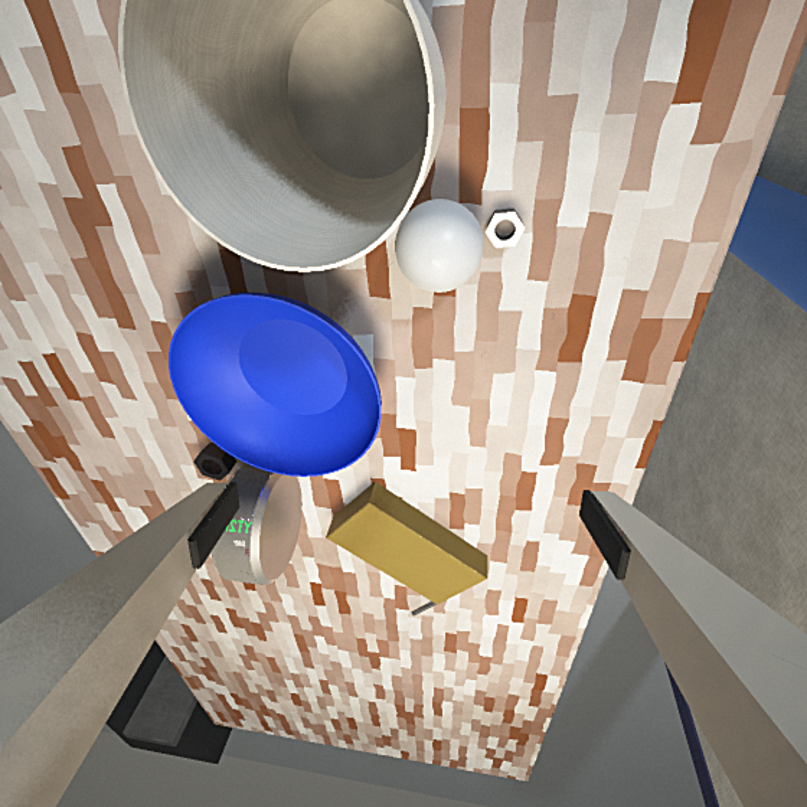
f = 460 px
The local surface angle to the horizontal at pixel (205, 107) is 88°.
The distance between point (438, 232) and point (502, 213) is 4.1 cm.
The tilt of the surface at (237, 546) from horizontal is 29°.
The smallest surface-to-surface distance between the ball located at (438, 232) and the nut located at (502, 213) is 0.5 cm.
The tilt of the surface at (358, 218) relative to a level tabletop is 86°.
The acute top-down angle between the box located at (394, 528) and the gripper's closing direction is 38°.
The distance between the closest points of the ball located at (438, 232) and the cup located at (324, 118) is 1.2 cm.
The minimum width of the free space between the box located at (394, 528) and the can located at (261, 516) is 2.2 cm.
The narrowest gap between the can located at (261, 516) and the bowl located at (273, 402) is 0.9 cm.
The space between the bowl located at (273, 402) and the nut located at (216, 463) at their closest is 4.8 cm.
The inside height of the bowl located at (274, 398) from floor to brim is 3.1 cm.
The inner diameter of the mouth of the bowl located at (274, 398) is 12.8 cm.
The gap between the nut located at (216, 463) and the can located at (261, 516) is 1.7 cm.
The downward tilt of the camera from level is 53°.
